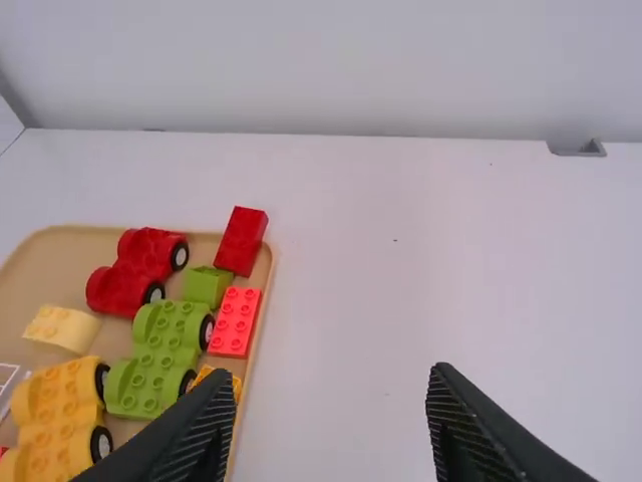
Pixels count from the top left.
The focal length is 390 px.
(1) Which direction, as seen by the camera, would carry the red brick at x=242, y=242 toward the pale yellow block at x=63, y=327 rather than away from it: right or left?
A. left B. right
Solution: A.
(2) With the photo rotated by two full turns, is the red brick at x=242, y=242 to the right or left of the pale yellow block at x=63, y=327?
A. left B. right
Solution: B.
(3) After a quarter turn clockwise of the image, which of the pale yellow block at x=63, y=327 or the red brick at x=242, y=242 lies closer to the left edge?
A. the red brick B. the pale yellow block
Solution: B.
